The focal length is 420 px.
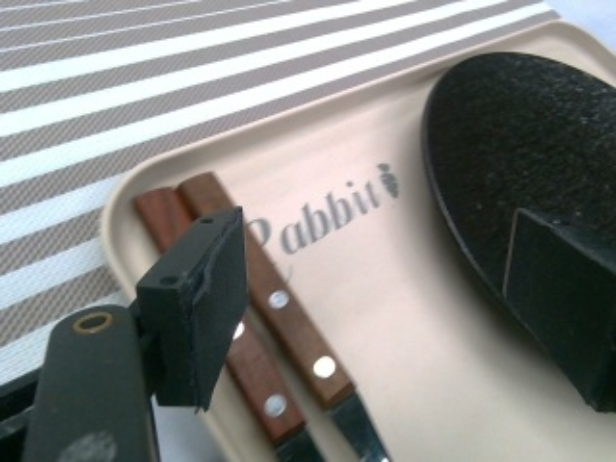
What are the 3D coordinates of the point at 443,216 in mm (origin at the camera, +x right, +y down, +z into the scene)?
(55, -6, 166)

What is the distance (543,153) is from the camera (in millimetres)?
227

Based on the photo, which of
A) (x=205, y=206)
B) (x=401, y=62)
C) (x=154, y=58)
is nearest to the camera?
(x=205, y=206)

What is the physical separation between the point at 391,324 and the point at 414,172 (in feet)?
0.273

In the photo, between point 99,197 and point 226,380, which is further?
point 99,197

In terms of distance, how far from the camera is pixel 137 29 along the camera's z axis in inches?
8.50

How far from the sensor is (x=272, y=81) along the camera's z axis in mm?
222

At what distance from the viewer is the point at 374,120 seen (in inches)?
8.67

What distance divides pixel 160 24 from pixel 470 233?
18.9 cm

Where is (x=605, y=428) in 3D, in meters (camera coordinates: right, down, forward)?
(0.123, 0.082, 0.164)

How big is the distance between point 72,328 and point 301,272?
0.344 feet

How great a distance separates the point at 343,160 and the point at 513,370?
11.9 cm

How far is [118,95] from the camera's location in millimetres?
192

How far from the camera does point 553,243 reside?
0.272 feet

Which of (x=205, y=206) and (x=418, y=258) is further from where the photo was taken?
(x=418, y=258)

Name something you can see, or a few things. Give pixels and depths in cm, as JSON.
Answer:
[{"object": "round black textured plate", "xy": [582, 145], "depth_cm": 23.8}, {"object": "brown-and-white striped placemat", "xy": [72, 87], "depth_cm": 18.8}, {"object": "beige tray", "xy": [426, 366], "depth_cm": 15.9}]

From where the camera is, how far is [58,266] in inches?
5.86

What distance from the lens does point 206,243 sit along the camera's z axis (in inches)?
3.26
